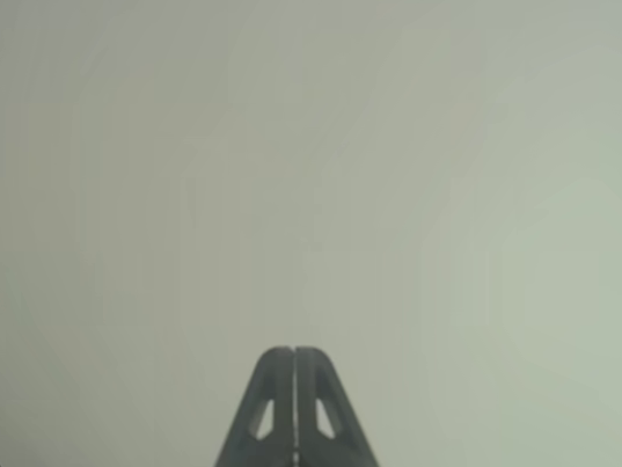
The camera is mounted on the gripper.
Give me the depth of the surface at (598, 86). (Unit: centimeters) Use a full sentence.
Looking through the camera, the surface at (598, 86) is about 59.6 centimeters away.
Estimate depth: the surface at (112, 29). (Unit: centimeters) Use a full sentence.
Relative to the camera, the surface at (112, 29) sits at a depth of 54.9 centimeters.
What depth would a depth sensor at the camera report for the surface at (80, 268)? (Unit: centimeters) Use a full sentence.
The distance from the camera to the surface at (80, 268) comes out to 65.6 centimeters.
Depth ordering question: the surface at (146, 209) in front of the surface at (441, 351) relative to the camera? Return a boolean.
True
